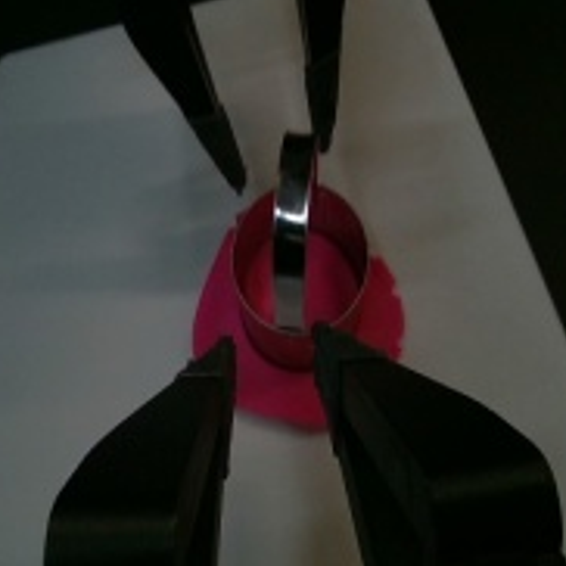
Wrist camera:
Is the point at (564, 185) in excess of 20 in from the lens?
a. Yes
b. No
b
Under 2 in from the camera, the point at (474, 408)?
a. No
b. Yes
a
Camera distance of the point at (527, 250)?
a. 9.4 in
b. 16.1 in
a
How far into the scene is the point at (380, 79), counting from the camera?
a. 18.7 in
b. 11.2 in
b
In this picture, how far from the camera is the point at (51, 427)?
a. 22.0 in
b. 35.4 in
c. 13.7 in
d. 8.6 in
d
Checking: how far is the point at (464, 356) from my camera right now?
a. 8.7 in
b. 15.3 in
a
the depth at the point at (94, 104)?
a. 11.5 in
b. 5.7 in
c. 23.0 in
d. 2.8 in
a
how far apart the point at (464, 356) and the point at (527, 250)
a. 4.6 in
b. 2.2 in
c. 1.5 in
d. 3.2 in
b
